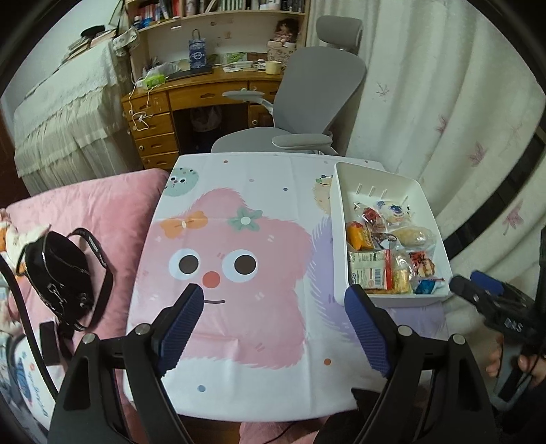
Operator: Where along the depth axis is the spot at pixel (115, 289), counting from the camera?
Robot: 47.3 centimetres
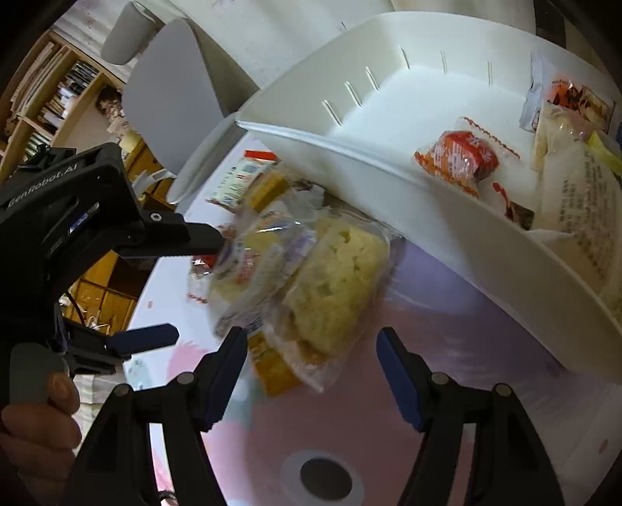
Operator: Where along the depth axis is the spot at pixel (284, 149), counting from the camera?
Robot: 15.5 centimetres
